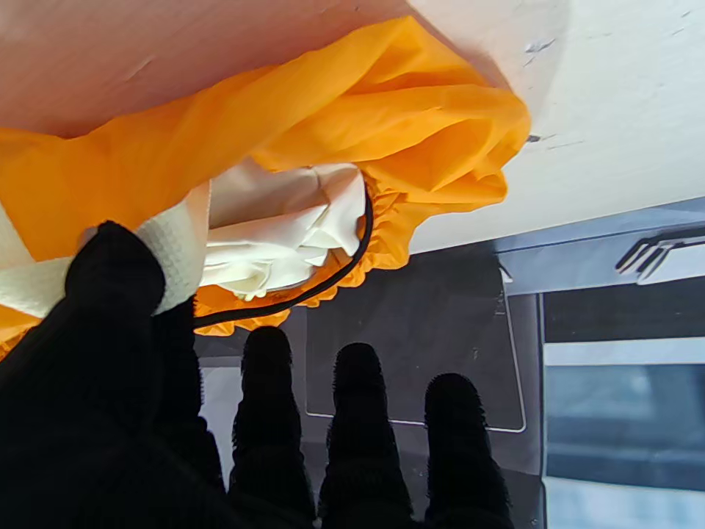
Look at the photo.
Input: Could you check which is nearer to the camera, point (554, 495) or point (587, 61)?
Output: Point (587, 61)
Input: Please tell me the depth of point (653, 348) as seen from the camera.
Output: 481mm
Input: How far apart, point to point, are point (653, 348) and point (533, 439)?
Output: 165mm
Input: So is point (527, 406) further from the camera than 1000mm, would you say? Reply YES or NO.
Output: NO
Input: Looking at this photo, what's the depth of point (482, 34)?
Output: 185mm
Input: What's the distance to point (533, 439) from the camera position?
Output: 514mm
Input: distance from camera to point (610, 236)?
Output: 493mm
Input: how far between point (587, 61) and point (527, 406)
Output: 421mm
